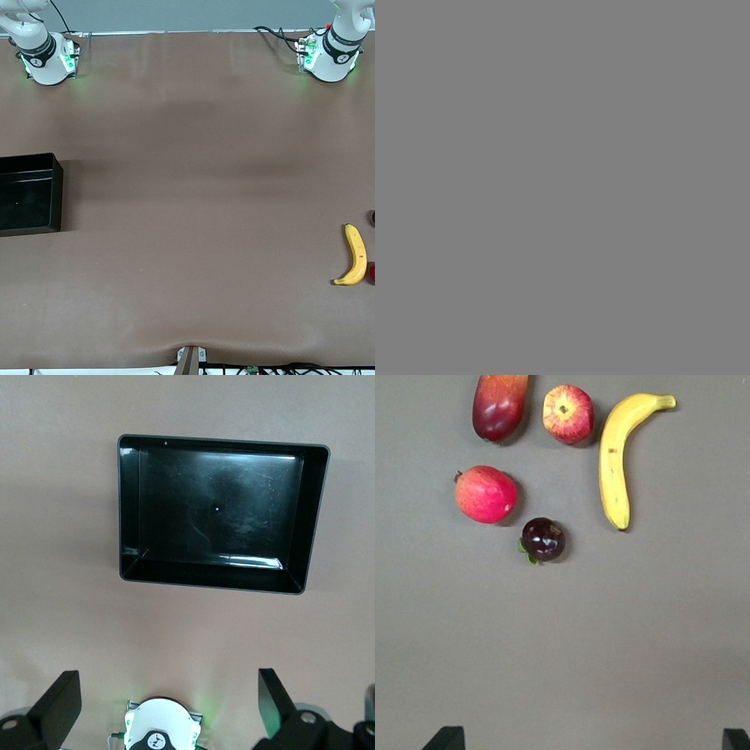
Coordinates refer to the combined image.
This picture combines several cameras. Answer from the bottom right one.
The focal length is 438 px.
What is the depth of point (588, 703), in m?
0.66
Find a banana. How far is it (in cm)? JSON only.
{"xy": [621, 453], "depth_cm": 58.8}
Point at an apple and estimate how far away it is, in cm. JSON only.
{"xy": [569, 413], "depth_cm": 55.7}
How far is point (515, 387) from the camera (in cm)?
57.5
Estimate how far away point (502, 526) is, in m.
0.64
